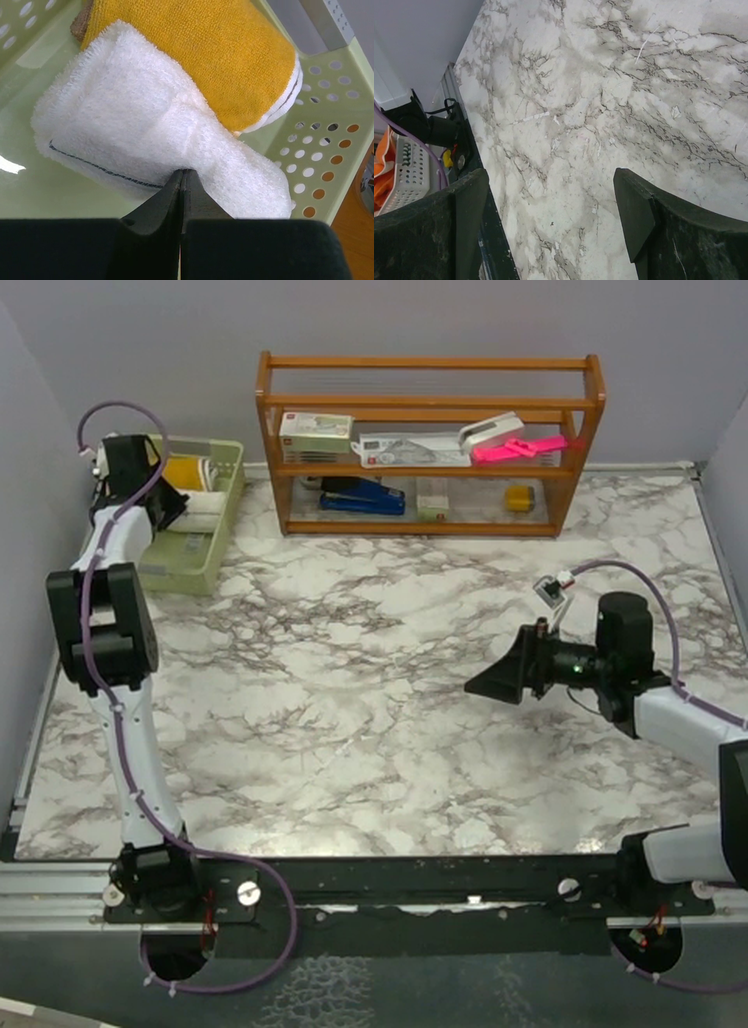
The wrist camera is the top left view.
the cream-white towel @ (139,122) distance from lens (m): 0.125
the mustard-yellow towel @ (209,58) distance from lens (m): 0.144
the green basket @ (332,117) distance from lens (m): 0.203
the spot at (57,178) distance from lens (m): 0.160
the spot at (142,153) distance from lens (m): 0.127
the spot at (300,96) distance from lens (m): 0.215
